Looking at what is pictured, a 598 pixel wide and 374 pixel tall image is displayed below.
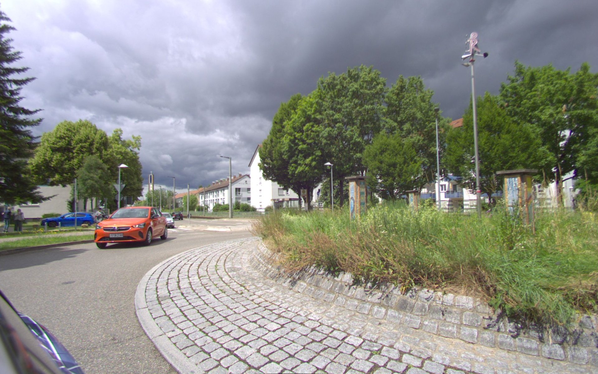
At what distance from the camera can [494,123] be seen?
19.9m

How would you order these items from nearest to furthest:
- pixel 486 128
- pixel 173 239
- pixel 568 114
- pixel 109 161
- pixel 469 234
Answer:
pixel 469 234
pixel 173 239
pixel 486 128
pixel 568 114
pixel 109 161

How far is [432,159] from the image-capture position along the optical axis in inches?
1068

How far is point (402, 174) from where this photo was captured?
73.8ft

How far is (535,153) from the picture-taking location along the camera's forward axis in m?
19.2

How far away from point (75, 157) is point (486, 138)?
4561 cm

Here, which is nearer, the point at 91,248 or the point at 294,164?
the point at 91,248

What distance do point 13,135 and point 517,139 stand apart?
31.3 meters

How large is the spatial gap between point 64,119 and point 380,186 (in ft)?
142

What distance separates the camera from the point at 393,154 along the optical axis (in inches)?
887

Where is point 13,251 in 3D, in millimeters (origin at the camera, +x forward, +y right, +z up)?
(9349, -8456, -1927)

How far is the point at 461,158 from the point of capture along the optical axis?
21.1 metres

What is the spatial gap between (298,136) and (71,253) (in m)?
23.4

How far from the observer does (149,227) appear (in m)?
11.4

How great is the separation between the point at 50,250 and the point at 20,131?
15.4 m

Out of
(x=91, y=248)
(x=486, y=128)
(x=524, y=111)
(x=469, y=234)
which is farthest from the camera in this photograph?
(x=524, y=111)

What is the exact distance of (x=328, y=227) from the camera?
6.54 m

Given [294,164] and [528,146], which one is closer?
[528,146]

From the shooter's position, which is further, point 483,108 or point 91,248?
point 483,108

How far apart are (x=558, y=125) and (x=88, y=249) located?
30.5 m

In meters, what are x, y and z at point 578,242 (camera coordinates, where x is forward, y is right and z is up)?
(4.18, 3.82, -0.74)

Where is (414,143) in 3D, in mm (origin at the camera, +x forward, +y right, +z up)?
(27131, 10445, 3608)

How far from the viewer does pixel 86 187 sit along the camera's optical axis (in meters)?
37.5
